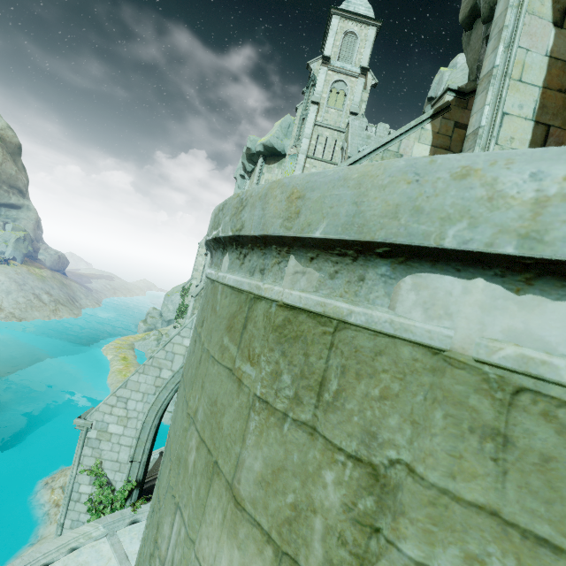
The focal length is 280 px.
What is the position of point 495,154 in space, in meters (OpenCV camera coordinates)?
(0.53, -0.32, 0.70)

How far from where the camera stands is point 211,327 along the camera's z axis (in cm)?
163

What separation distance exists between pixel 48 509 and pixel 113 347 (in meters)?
24.1

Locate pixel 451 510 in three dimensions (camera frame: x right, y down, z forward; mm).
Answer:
(408, 551, 685)

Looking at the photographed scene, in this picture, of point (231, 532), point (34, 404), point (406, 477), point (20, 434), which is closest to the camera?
point (406, 477)

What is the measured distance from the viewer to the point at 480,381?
0.70 meters

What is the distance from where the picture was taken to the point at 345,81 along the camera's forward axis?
29.5 m

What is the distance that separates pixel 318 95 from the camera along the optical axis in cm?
2938

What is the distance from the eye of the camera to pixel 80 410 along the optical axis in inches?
854

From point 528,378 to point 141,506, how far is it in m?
11.2

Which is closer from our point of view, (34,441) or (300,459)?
(300,459)

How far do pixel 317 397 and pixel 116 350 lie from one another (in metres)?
39.2

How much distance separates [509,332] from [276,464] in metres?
0.86

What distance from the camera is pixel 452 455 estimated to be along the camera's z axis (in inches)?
27.7

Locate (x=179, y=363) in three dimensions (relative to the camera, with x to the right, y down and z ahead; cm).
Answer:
(-343, 264, 935)

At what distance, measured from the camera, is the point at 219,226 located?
166 cm

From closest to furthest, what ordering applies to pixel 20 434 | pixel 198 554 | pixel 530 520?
pixel 530 520 < pixel 198 554 < pixel 20 434

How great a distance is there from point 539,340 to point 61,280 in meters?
64.7

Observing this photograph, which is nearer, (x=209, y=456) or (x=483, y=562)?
(x=483, y=562)

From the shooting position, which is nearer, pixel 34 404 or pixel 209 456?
pixel 209 456

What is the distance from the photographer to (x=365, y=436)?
837 mm

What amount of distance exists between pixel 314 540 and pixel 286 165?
3208 cm

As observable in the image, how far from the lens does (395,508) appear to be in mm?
752
